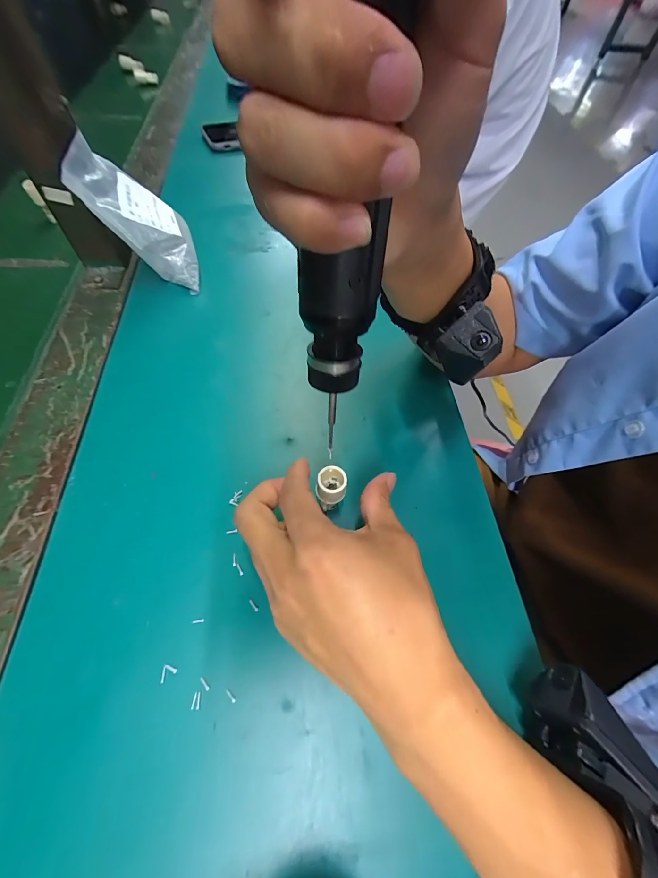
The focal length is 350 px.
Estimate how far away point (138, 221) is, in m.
0.315
